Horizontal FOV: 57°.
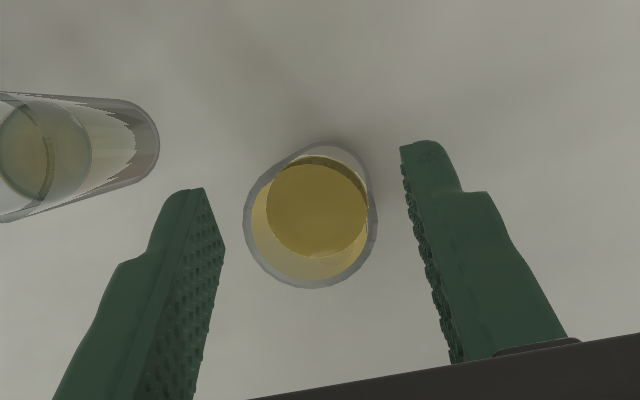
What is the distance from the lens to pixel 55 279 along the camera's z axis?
230mm

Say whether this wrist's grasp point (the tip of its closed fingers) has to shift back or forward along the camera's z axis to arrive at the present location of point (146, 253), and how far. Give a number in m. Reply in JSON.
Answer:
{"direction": "back", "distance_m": 0.027}

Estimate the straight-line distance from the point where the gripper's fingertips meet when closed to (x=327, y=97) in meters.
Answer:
0.071

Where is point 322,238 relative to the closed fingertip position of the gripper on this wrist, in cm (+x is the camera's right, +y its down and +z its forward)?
(0.4, 1.1, 1.1)

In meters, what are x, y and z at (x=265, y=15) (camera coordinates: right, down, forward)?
(-0.019, -0.066, 0.211)

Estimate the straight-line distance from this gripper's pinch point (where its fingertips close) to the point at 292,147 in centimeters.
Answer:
6.7

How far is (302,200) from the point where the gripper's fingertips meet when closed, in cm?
1.0

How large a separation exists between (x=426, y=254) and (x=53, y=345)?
0.579ft

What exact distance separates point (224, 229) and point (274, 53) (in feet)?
0.221

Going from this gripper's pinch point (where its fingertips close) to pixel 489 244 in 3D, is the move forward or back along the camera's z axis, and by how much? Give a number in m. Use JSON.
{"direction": "back", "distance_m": 0.050}

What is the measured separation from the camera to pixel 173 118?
0.715 feet

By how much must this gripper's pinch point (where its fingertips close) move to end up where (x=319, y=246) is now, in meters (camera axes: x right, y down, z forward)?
(0.003, 0.013, 0.011)

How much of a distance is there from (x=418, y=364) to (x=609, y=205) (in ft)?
0.299

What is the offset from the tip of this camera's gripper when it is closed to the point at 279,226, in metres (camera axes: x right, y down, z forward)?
(-0.008, 0.007, 0.011)

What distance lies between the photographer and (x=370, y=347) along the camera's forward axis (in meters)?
0.226

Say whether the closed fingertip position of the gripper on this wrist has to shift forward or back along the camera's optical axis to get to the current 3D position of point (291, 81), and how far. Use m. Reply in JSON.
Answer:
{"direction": "forward", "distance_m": 0.061}

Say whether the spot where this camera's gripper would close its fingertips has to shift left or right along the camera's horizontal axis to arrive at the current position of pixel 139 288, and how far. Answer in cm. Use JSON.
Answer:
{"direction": "left", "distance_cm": 3.2}

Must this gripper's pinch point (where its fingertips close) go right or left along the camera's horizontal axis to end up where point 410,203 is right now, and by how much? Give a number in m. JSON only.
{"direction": "right", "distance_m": 0.023}

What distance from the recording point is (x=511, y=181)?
0.701 ft

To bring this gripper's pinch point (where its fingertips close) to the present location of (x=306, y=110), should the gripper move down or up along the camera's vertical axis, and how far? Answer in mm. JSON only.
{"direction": "up", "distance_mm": 32}
